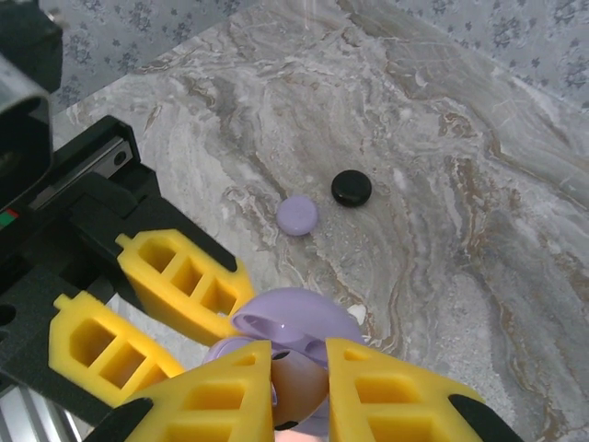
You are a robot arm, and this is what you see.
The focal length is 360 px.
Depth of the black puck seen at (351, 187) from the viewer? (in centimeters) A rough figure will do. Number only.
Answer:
43
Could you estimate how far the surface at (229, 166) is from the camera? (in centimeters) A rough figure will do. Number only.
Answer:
49
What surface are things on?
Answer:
A grey and brown marble-patterned surface
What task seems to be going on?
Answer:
Robot grippers seem to be handling a rounded lilac object together.
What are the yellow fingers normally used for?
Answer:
They are normally used for gripping and holding objects.
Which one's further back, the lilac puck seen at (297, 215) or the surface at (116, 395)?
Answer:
lilac puck seen at (297, 215)
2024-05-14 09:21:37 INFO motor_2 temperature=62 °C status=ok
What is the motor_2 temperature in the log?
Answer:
The log gives the motor_2 temperature as 62 °C.
